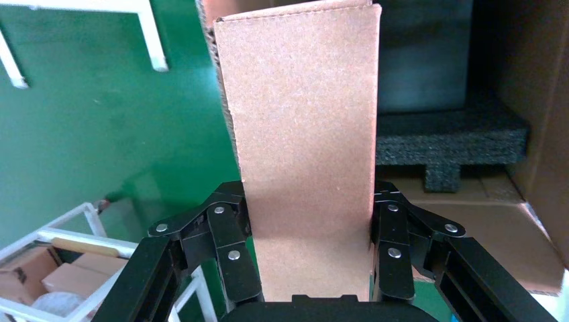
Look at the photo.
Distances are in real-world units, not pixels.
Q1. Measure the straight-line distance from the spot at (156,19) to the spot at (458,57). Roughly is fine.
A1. Approximately 131 cm.

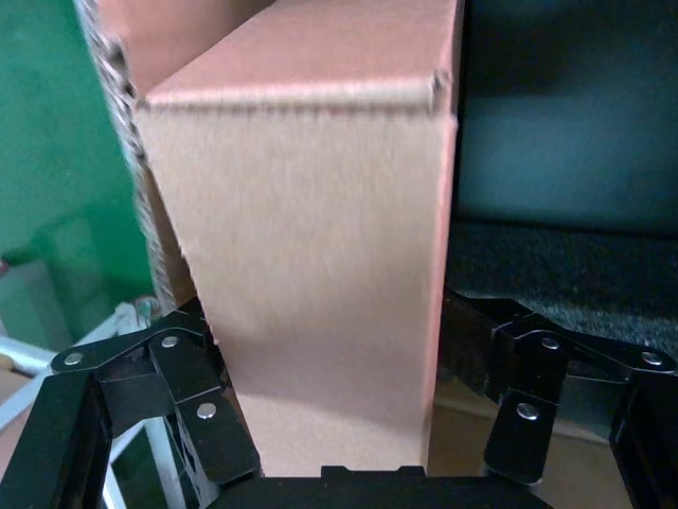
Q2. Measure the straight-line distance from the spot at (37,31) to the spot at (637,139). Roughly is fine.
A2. Approximately 150 cm.

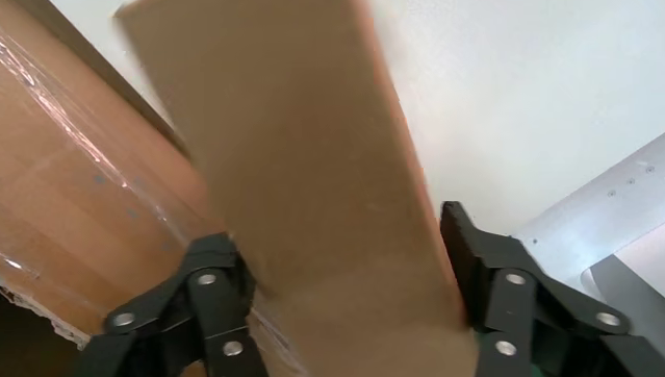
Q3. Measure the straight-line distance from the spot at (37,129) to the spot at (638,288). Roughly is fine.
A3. Approximately 91 cm.

